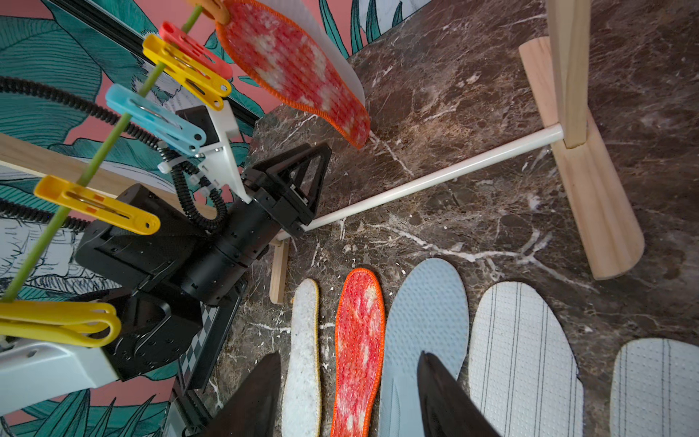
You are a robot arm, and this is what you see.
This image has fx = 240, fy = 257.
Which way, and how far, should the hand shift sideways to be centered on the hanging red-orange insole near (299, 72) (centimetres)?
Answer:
left by 5.1 centimetres
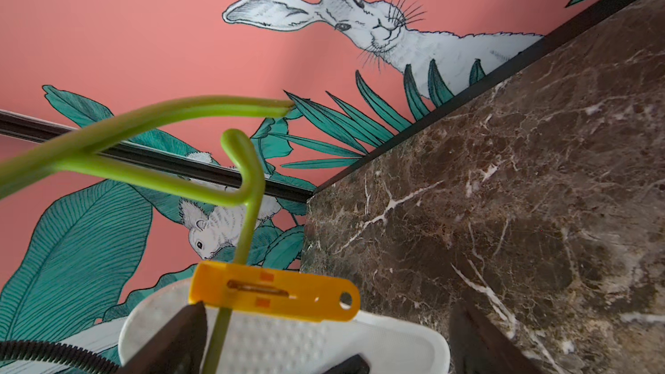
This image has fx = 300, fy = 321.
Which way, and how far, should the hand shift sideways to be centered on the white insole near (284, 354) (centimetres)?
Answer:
left by 2.6 centimetres
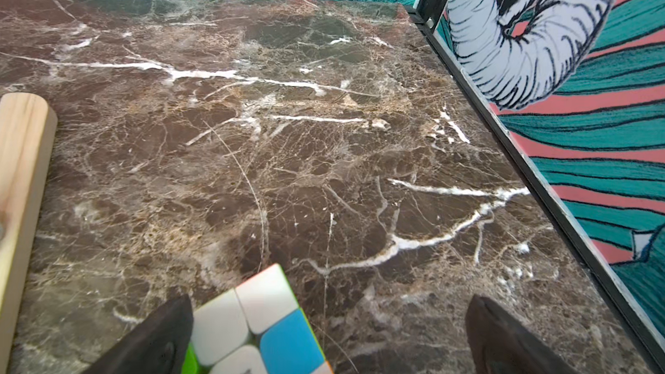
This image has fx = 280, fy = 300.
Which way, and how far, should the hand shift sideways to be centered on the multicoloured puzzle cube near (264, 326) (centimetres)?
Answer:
left by 2.3 centimetres
